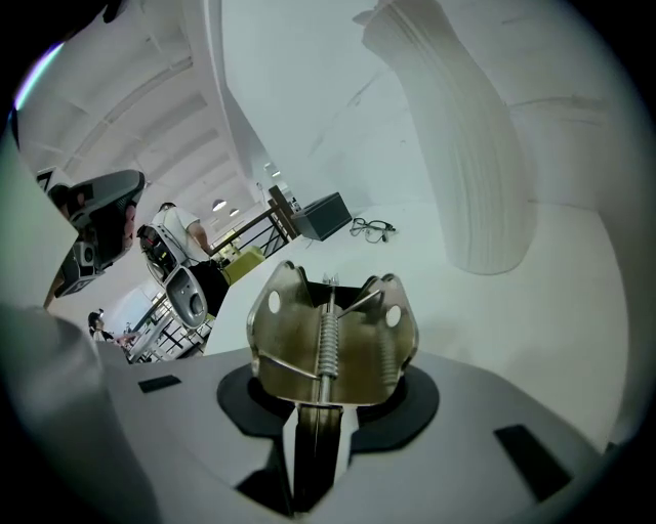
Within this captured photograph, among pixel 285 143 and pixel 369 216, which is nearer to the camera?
pixel 369 216

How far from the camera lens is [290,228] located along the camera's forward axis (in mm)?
2542

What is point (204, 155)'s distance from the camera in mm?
2985

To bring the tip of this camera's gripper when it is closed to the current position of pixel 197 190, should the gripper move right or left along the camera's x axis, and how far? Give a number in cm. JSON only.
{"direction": "left", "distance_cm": 411.0}

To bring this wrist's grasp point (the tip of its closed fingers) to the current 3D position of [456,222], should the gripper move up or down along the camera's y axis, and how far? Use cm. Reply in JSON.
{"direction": "up", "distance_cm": 8.9}

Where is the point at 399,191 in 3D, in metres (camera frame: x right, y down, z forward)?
(0.183, -0.182, 0.366)

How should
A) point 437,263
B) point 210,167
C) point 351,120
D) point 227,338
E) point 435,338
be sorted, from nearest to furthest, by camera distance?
point 435,338, point 437,263, point 227,338, point 351,120, point 210,167

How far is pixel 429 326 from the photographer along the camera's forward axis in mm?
112

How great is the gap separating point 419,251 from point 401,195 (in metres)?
0.24

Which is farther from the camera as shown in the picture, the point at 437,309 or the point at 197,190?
the point at 197,190

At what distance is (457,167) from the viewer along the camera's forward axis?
9.4 centimetres

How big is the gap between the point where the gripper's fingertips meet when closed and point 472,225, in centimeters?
15.8

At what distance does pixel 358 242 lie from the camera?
1.048 ft

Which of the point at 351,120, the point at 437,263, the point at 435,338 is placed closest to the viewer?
the point at 435,338

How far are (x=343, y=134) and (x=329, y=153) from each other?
0.397 feet

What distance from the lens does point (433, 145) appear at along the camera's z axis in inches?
3.88

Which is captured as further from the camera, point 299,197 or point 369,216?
point 299,197

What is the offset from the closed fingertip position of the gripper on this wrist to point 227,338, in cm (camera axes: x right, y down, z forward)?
(-21.4, 11.5, 17.0)

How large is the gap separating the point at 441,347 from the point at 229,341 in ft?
1.15

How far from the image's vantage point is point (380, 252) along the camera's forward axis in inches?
9.72

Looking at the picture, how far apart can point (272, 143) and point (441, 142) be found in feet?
3.74

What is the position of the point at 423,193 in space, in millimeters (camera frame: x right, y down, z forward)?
(217, -154, 308)

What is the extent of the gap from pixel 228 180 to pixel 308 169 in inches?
192.07

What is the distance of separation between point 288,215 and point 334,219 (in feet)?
6.87

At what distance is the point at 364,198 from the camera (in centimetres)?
50.7

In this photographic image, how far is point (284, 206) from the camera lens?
7.465ft

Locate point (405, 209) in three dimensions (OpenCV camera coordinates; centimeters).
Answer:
(18.1, -12.3, 33.8)
